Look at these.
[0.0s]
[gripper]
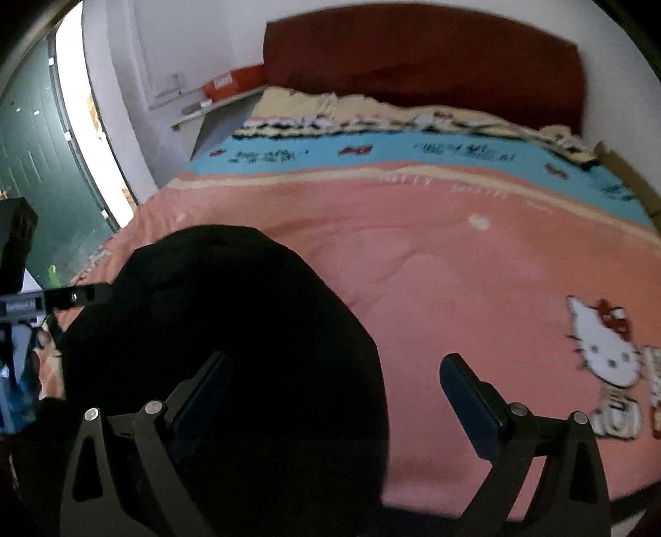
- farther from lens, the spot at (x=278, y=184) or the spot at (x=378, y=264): the spot at (x=278, y=184)
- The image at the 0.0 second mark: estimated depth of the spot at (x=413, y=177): 43.4 cm
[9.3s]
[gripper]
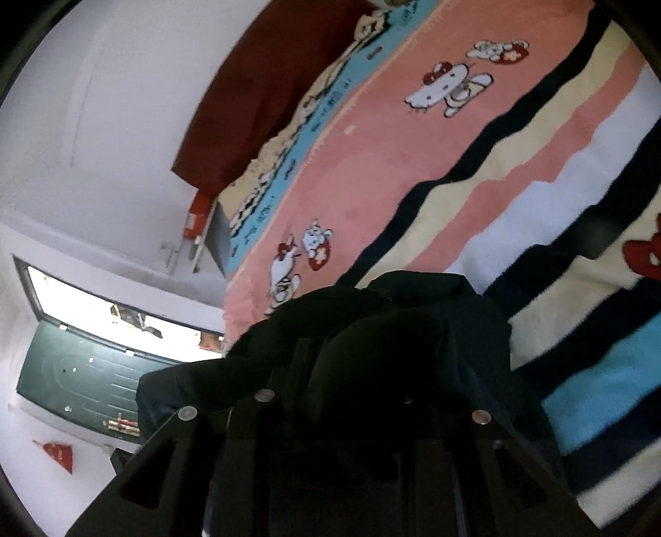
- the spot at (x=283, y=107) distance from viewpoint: 107.9 cm
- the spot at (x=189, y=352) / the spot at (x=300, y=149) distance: 205.6 cm
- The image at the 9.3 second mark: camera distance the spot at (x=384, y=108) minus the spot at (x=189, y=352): -155.6 cm
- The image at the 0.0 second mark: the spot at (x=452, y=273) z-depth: 27.9 cm
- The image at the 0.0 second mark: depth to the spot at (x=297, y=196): 43.4 cm
